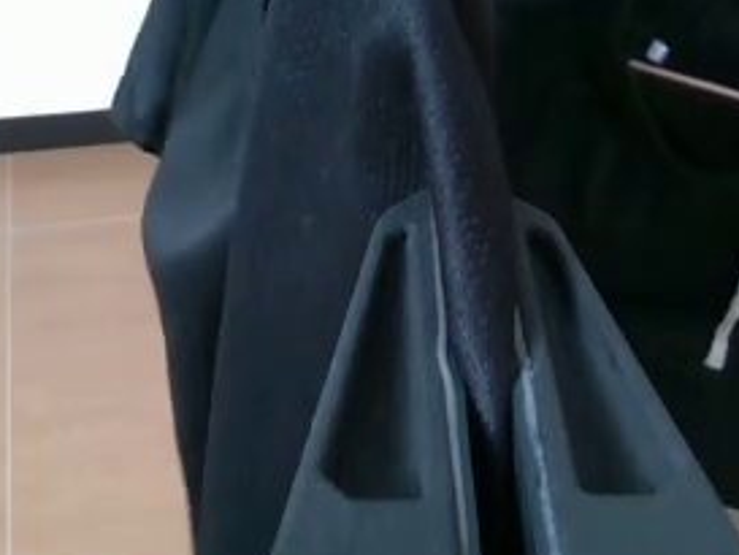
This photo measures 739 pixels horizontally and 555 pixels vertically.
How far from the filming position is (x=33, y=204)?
72.23 inches

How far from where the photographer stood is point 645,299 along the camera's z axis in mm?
585

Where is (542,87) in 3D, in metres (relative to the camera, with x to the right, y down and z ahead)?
(0.103, -0.112, 0.510)

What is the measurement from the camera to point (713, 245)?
1.769 ft

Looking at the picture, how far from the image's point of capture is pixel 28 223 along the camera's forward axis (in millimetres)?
1792

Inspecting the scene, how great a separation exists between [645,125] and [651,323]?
0.156 meters

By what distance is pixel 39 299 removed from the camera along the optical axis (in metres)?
1.647

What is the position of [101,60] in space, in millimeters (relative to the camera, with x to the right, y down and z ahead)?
(-584, -475, 1913)

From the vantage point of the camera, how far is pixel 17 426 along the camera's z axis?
4.758ft

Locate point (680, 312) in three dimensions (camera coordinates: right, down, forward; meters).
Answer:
(0.212, 0.024, 0.583)

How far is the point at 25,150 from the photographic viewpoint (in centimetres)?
195.5

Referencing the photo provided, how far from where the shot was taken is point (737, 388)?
24.06 inches

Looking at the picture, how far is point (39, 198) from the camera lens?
1.844 meters
